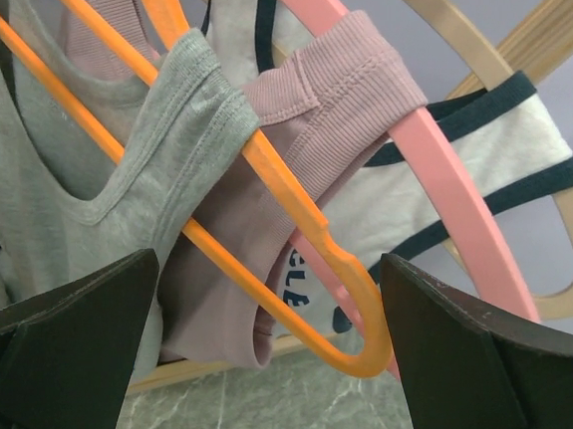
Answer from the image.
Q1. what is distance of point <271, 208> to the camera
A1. 19.4 cm from the camera.

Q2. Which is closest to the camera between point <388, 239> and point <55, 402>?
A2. Point <55, 402>, by the look of it.

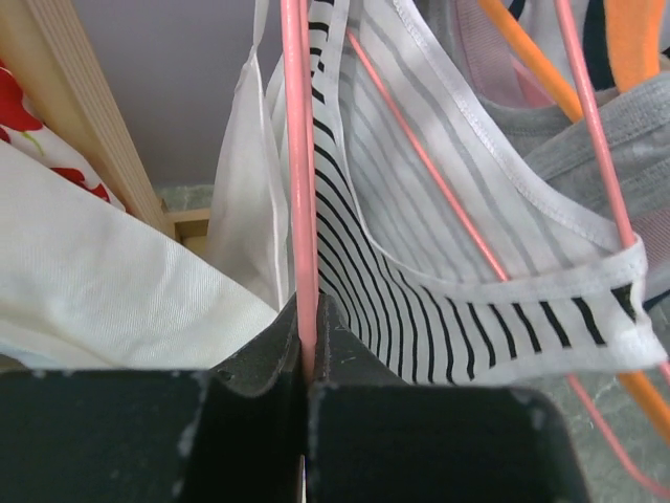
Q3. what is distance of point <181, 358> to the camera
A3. 19.2 cm from the camera.

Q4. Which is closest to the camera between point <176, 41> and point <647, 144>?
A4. Point <647, 144>, by the look of it.

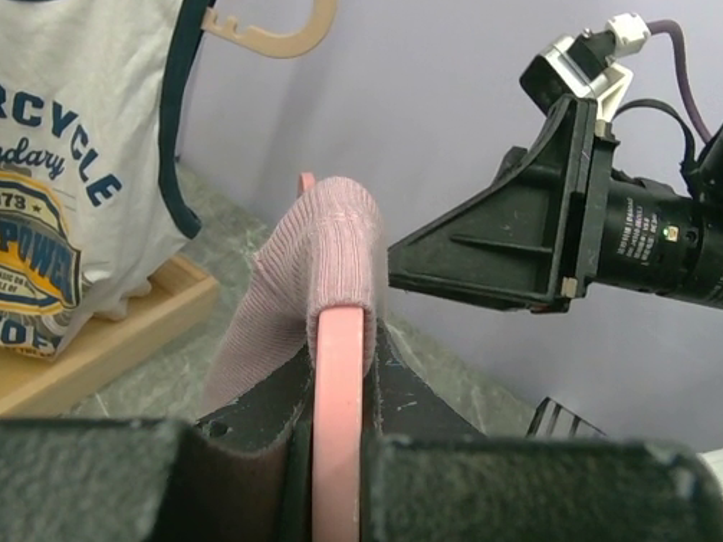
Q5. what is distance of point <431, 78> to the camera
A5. 71.3 cm from the camera.

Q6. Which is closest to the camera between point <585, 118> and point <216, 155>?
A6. Point <585, 118>, by the look of it.

